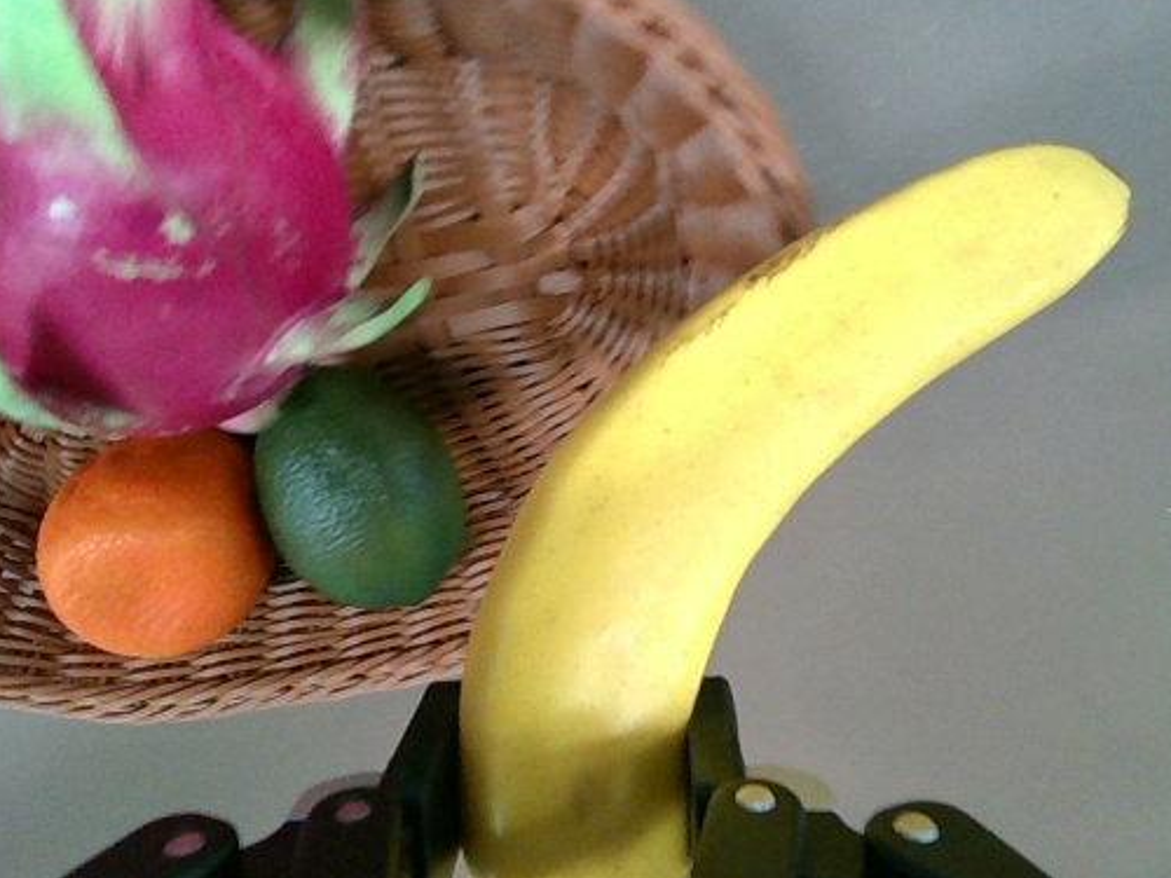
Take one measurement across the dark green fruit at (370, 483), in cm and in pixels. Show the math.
True size ≈ 6.1 cm
Edges: (288, 566), (430, 424)
Size in pixels = √((430 − 288)² + (566 − 424)²) = 201 px
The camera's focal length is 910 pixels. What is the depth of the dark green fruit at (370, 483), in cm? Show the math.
Distance from the camera = focal length × true size / size in pixels = 910 × 6.1 / 201 = 27.6 cm
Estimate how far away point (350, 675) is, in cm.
31.6
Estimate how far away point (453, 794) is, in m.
0.136
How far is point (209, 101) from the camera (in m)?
0.199
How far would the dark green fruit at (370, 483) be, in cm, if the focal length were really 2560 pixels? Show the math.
Distance from the camera = focal length × true size / size in pixels = 2560 × 6.1 / 201 = 77.7 cm
